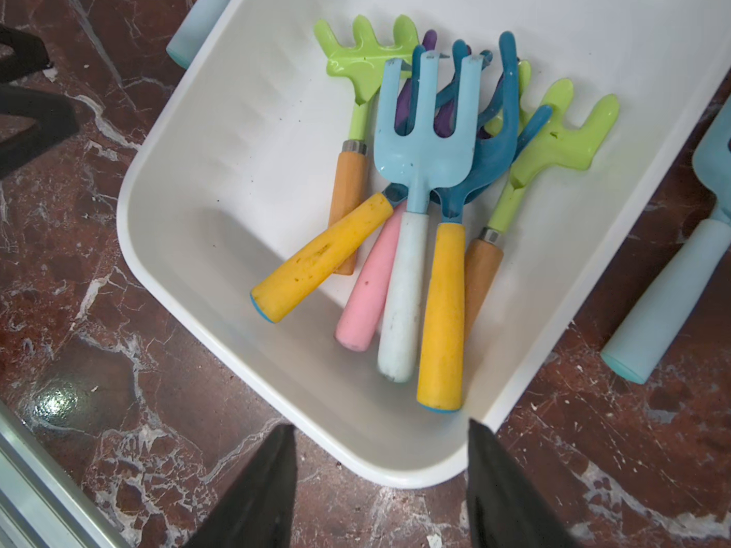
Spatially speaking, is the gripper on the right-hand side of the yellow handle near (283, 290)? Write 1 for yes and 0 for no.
1
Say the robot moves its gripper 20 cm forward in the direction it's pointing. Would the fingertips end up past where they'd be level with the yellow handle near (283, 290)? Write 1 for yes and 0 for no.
1
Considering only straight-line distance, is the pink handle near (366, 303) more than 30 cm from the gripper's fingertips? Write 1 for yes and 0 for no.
0
